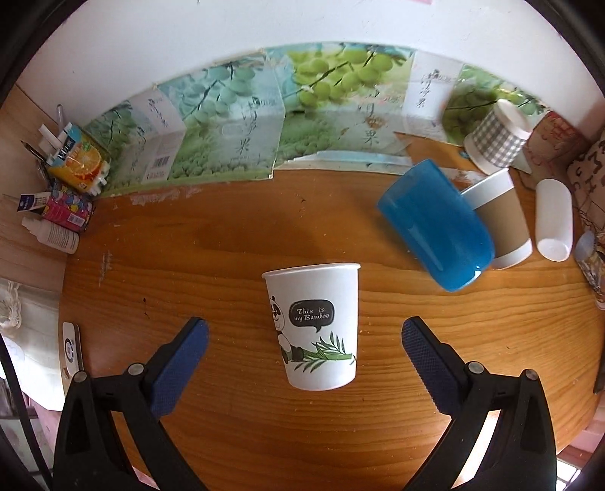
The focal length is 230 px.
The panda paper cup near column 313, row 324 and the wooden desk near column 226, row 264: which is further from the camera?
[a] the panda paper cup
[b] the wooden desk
[b] the wooden desk
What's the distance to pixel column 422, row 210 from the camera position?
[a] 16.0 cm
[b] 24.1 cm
[a] 16.0 cm
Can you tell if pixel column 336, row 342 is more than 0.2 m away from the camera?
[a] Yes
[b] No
[b] No
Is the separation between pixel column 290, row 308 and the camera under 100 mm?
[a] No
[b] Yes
[a] No
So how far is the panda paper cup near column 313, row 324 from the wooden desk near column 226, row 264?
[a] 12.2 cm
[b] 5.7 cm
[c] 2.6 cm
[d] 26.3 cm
[a] 12.2 cm
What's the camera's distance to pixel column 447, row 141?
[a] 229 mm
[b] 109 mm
[a] 229 mm
